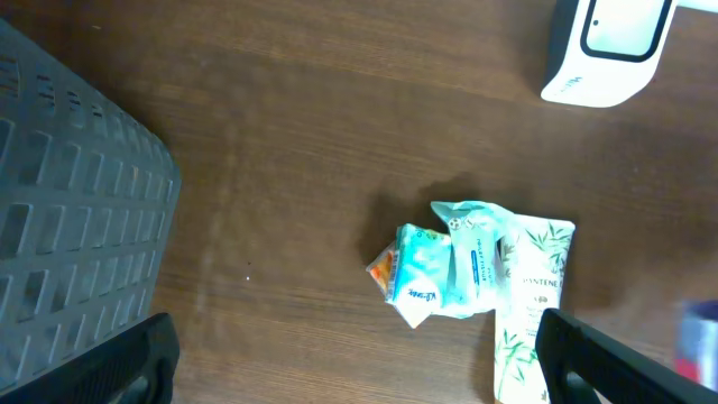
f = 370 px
Tapping the grey crate at (91, 173) on its left edge sends it which way, toward the centre or away from the centre of the image?
Toward the centre

Which way must the camera pan, left or right, for the packet at (475, 219) to leave the frame without ever passing the middle?
Left

After giving the photo a quarter turn to the left, is the gripper below or above the packet at (475, 219)?
Below

Would a small move of the gripper to the camera's left take it farther from the shampoo tube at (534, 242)?
Yes

Which direction, right or left, would the shampoo tube travel in this view if relocated to the gripper's other side?
Left

